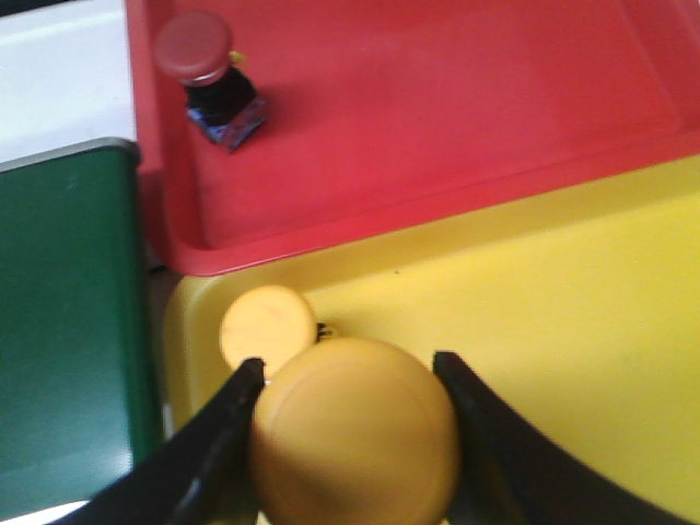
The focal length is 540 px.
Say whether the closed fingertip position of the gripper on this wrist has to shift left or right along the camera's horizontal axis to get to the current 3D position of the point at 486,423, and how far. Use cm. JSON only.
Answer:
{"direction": "right", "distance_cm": 1.9}

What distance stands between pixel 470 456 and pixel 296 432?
0.029 metres

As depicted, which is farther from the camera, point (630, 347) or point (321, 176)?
point (321, 176)

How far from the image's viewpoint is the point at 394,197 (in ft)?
1.030

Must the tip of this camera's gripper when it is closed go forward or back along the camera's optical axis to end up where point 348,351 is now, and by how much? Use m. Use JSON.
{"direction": "back", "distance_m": 0.017}

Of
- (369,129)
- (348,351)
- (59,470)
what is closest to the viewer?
(348,351)

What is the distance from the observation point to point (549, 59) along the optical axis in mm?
347

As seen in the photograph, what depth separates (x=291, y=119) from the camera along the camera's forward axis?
1.116 feet

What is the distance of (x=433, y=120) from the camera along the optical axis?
333mm

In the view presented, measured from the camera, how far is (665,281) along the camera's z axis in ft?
0.953

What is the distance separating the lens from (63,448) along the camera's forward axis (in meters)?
0.210

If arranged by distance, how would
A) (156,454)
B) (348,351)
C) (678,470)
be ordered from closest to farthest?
(156,454) < (348,351) < (678,470)

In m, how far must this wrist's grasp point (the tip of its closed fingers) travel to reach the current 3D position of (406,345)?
0.172

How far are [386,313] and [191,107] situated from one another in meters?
0.159

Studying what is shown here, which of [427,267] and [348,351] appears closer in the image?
[348,351]

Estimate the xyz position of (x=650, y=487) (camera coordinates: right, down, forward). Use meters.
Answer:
(0.143, 0.112, 0.256)

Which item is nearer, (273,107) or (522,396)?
(522,396)

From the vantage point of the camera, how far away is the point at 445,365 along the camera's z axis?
105 millimetres

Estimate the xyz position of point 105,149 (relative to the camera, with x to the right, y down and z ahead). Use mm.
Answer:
(-114, -47, 256)

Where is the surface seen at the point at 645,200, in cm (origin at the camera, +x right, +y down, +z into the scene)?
(16.6, -2.7, 30.2)

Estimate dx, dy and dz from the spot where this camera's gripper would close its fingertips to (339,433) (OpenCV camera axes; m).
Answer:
(-0.004, 0.000, -0.023)

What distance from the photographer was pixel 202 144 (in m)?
0.335

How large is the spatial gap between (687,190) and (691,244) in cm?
3.1

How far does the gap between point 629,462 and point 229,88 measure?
0.277 m

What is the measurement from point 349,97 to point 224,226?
0.115 meters

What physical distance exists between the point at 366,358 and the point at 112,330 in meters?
0.163

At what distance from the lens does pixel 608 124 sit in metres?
0.326
